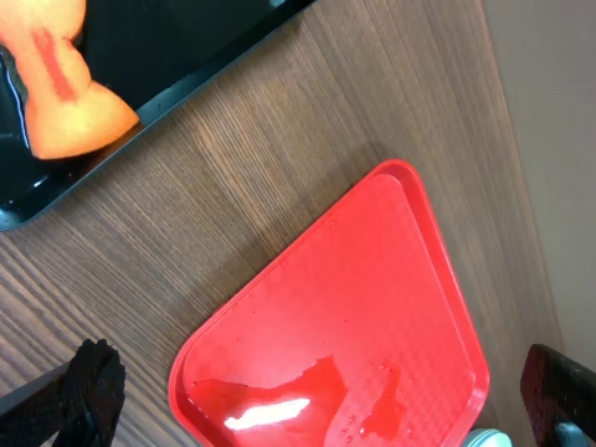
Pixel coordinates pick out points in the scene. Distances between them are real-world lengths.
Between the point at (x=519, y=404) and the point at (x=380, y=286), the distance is 45.0 cm.
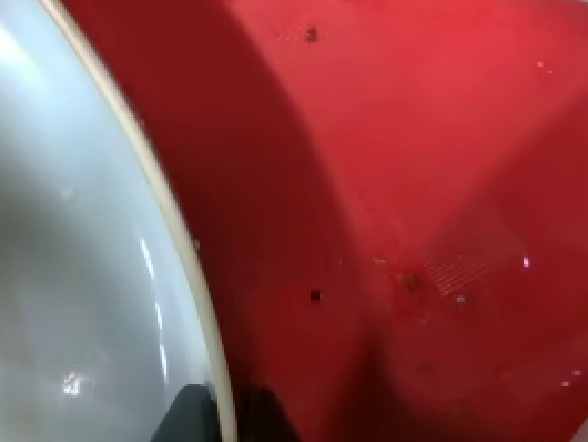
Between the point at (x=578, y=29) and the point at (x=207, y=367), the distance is 6.0 cm.
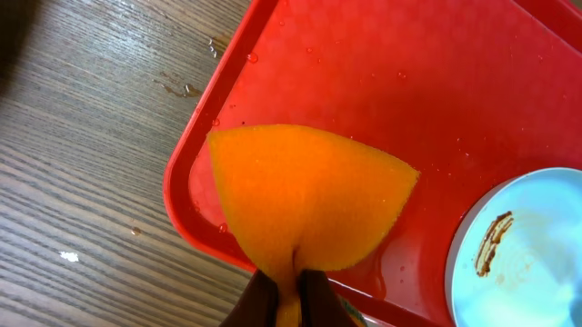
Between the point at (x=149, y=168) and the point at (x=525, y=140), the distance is 31.2 cm.
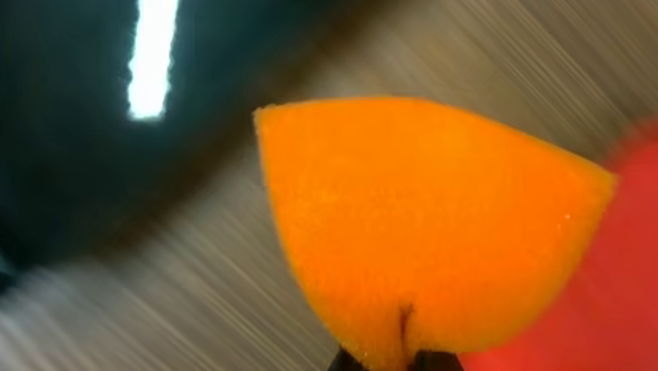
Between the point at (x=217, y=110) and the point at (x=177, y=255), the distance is 6.4 cm.
